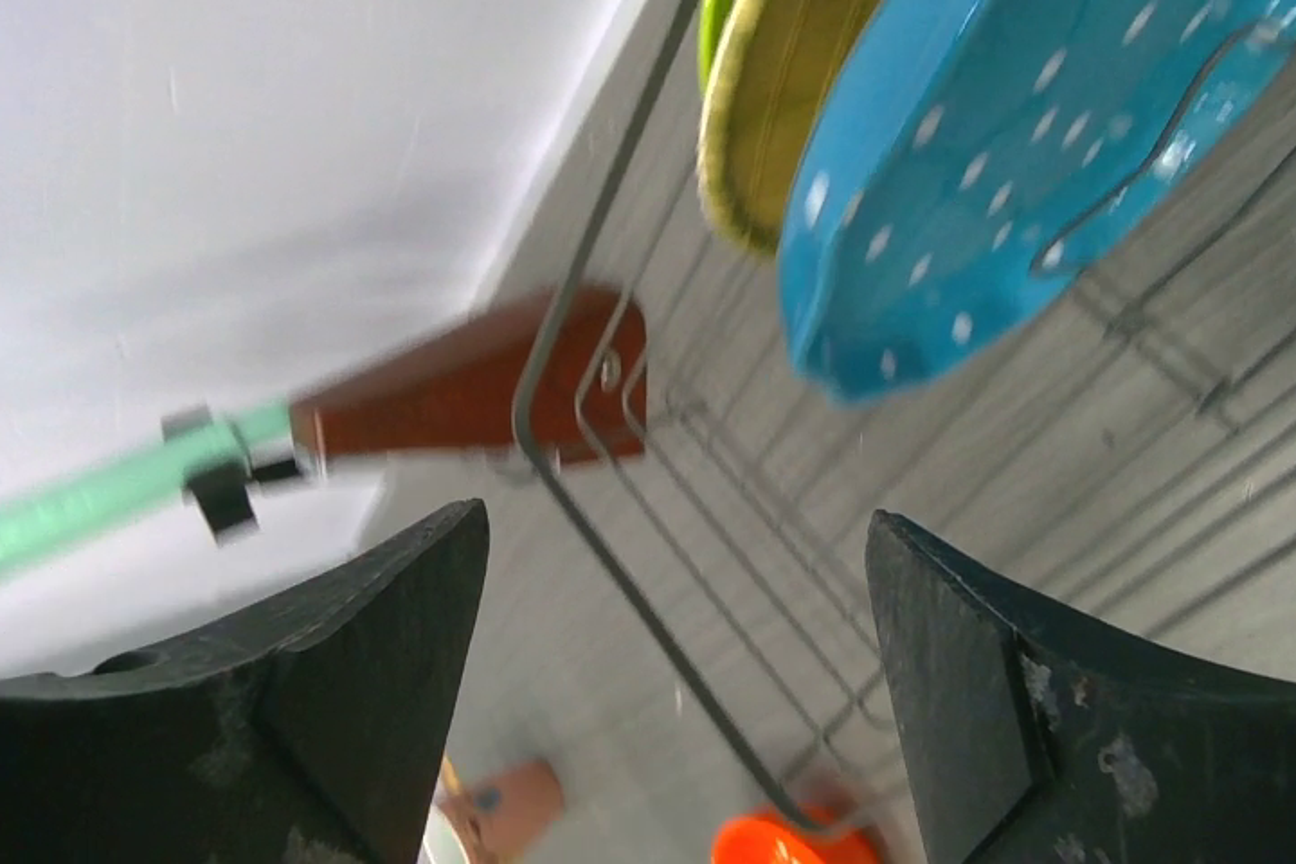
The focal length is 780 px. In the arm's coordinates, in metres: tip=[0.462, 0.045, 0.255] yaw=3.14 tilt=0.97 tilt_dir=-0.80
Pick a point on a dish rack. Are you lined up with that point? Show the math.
Dish rack: pixel (1262, 396)
Where the gripper would land, going straight down: (1104, 376)
Gap right in the image ≈ 0.053 m
Gap up in the image ≈ -0.001 m
Image right, in the arm's axes = (cos(yaw), sin(yaw)) = (cos(3.14), sin(3.14)) = (-1.000, 0.002)
Image up, in the arm's axes = (-sin(yaw), cos(yaw)) = (-0.002, -1.000)
Move = gap right × image right + gap up × image up = 0.053 × (-1.000, 0.002) + (-0.001) × (-0.002, -1.000) = (-0.053, 0.001) m
Target = tip + move = (0.462, 0.045) + (-0.053, 0.001) = (0.409, 0.046) m
Length of the move = √((-0.053)² + 0.001²) = 0.053 m
Lined up (within 0.02 m)? 0.053 ≥ 0.02, so no
